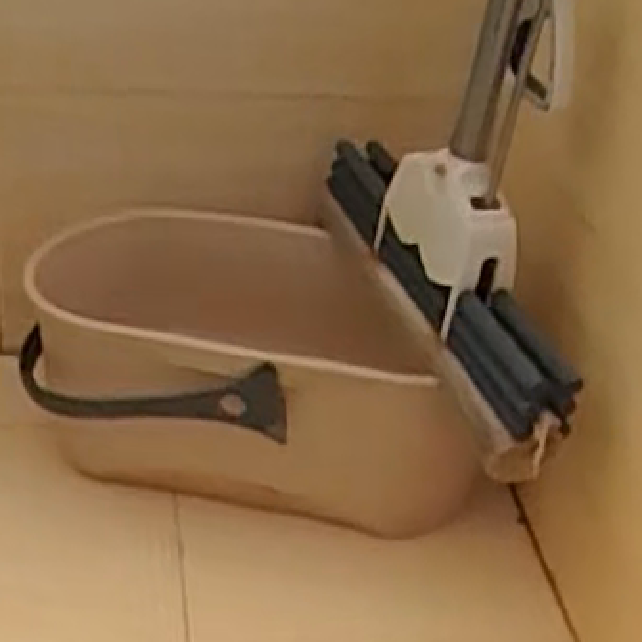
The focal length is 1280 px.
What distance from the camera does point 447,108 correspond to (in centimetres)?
122.7

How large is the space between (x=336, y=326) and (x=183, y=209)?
0.204 meters

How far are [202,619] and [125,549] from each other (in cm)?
9.9

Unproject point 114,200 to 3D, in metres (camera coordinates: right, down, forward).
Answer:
(-0.194, -0.113, 1.195)

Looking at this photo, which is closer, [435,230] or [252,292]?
[435,230]

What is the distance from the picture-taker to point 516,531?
109.0 centimetres

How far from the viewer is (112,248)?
1197 millimetres

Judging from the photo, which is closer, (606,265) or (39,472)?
(606,265)

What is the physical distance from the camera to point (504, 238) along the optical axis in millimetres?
972

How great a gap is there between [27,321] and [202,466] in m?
0.283

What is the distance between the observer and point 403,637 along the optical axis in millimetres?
978

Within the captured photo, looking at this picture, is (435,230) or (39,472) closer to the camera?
(435,230)

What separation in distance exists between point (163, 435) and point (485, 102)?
368mm

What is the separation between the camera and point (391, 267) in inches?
42.15

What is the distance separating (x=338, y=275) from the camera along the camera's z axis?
1128mm

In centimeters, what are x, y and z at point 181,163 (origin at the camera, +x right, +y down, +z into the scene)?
(-13.0, -14.6, 119.3)

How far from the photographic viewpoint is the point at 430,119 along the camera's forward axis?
1.234 meters

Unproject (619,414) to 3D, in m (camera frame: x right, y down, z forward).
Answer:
(0.215, 0.068, 0.940)

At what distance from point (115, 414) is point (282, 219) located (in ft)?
0.928

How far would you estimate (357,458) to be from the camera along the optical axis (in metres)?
1.036

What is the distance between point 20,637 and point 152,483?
19.6cm
